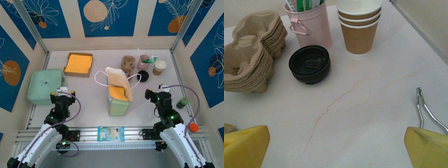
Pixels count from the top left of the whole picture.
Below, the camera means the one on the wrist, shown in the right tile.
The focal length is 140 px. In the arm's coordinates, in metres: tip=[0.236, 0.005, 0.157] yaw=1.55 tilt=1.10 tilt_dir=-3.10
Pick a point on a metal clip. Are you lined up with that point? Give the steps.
Metal clip: at (418, 95)
Where the gripper would land if lowered straight down: (347, 161)
Error right in the picture: about 0.132 m
Error up in the picture: about 0.100 m
Picture right, in the arm's axes = (cos(yaw), sin(yaw)) = (cos(1.55), sin(1.55)) = (0.021, 1.000)
Picture up, in the arm's axes = (-sin(yaw), cos(yaw)) = (-1.000, 0.021)
Move = error right * picture right + error up * picture up = 0.132 * (0.021, 1.000) + 0.100 * (-1.000, 0.021) = (-0.097, 0.134) m
Goal = tip + move = (0.236, 0.005) + (-0.097, 0.134) = (0.139, 0.139) m
Length of the move = sqrt((-0.097)^2 + 0.134^2) = 0.165 m
Lined up (within 0.02 m)? 0.165 >= 0.02, so no
